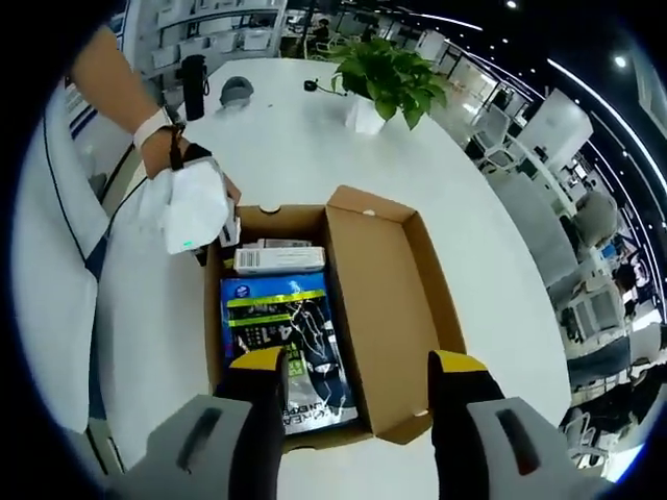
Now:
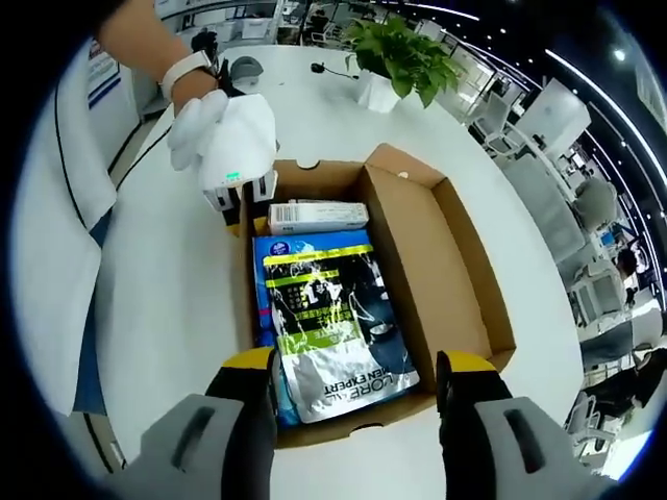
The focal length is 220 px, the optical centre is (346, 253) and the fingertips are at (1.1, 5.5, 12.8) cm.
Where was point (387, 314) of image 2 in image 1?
[333, 354]
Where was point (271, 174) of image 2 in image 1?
[233, 223]
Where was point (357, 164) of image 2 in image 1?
[319, 206]
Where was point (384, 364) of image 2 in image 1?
[325, 398]
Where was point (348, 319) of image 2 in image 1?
[295, 357]
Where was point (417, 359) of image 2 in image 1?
[356, 396]
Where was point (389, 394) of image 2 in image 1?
[328, 423]
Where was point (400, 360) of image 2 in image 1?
[341, 396]
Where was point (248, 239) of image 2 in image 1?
[216, 281]
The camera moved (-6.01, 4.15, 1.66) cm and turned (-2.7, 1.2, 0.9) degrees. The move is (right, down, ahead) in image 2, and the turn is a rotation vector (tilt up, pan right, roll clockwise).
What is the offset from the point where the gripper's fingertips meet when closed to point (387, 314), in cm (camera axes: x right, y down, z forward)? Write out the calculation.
Match in image 1: (333, 354)
Lens distortion: small
With the camera's turn undone = (333, 354) rotated by (2.7, -1.2, -0.9) degrees = (330, 342)
Parallax in x = 330 - 387 = -57 px
Pixels from centre = 330 - 346 = -16 px
Depth = (focal length * move right - pixels from centre * move ahead) / parallax = (220 * (-6.01) - (-16) * 1.66) / (-57) = (-1322.2 - (-26.56)) / (-57) = -1295.64 / (-57) = 22.7 cm
Right of the camera ~ 4.3 cm
Down from the camera ~ 6.5 cm
Offset = (right, down, depth) - fingertips = (4.3, 6.5, 22.7) - (1.1, 5.5, 12.8) = (3.2, 1.0, 9.9) cm
Between the fingers? no
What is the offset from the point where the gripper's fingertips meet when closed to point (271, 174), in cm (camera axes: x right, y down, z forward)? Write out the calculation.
Match in image 1: (233, 223)
Lens distortion: too large to triangulate
Depth by eye ~ 21.7 cm
Right of the camera ~ -8.1 cm
Down from the camera ~ -8.6 cm
Offset = (right, down, depth) - fingertips = (-8.1, -8.6, 21.7) - (1.1, 5.5, 12.8) = (-9.2, -14.1, 8.9) cm
Between the fingers? no
